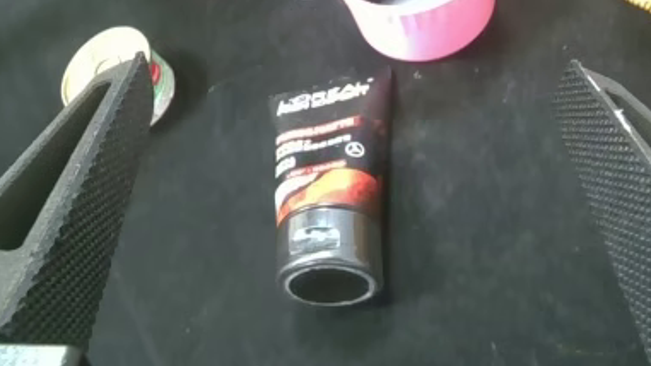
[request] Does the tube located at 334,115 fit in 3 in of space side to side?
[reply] yep
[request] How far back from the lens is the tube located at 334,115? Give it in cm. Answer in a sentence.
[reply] The camera is separated from the tube located at 334,115 by 30.0 cm.
